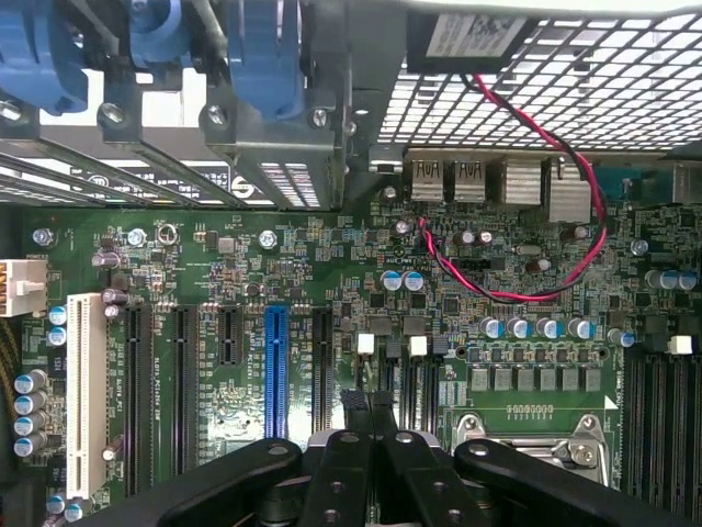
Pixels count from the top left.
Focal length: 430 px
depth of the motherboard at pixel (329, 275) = 197 mm
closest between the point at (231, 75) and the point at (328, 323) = the point at (231, 75)
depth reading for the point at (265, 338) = 190 mm
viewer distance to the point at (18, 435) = 190 mm
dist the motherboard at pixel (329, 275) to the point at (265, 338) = 40 mm
